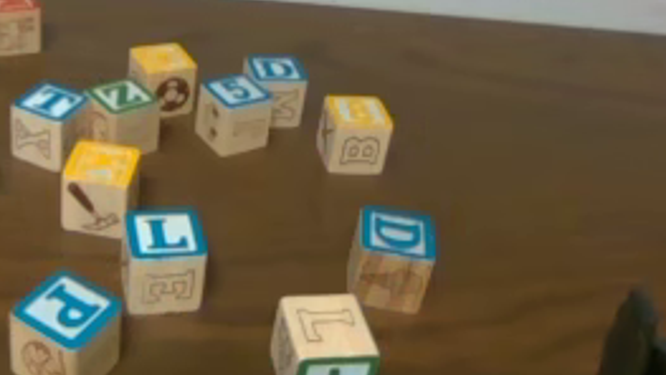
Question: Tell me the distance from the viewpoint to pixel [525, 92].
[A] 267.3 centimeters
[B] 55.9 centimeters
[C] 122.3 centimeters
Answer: B

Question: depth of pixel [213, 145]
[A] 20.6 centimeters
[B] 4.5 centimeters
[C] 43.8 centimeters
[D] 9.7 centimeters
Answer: C

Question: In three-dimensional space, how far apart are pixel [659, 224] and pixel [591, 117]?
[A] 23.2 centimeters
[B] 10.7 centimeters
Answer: B

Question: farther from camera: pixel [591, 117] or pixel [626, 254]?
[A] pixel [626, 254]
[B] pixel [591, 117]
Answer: B

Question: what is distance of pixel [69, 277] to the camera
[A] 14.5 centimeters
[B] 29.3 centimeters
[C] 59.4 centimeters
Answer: B

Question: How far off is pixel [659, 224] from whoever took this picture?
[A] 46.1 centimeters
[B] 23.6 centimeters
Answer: A

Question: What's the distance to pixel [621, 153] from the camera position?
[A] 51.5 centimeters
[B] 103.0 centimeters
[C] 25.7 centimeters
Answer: A

